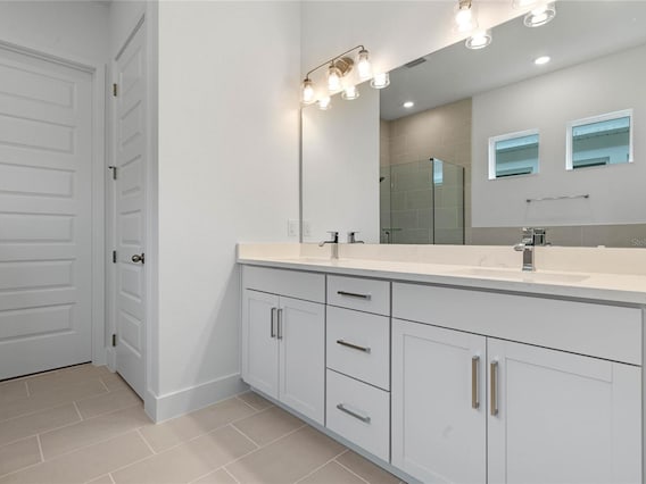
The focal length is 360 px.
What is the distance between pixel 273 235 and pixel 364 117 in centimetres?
94

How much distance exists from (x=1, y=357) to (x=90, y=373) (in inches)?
21.6

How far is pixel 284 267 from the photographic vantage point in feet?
5.94

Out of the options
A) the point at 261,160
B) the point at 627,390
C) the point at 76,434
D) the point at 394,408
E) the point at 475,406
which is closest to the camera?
the point at 627,390

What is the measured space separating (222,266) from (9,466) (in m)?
1.24

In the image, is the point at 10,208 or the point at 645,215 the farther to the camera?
the point at 10,208

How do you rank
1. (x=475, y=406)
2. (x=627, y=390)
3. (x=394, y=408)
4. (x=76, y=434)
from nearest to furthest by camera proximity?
(x=627, y=390)
(x=475, y=406)
(x=394, y=408)
(x=76, y=434)

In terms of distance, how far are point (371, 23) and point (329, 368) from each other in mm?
1932

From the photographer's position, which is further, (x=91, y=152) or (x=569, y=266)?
(x=91, y=152)

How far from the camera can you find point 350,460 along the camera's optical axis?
153cm

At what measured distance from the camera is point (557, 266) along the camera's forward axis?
4.84ft

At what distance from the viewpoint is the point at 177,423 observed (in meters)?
1.82

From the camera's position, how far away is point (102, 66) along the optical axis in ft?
8.63

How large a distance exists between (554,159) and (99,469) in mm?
2260

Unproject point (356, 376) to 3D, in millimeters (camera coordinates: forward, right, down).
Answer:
(1478, 135, 554)

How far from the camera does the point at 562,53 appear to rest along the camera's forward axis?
1507mm

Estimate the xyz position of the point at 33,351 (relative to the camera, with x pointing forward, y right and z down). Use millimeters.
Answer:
(2419, -2025, 768)

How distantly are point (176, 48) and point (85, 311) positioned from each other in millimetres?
1999

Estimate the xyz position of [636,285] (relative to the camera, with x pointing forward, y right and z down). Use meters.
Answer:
(0.99, 0.84, 0.12)

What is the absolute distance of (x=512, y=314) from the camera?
107cm

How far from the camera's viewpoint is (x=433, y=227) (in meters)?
1.88

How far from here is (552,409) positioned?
3.26 ft

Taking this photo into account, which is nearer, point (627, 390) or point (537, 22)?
point (627, 390)
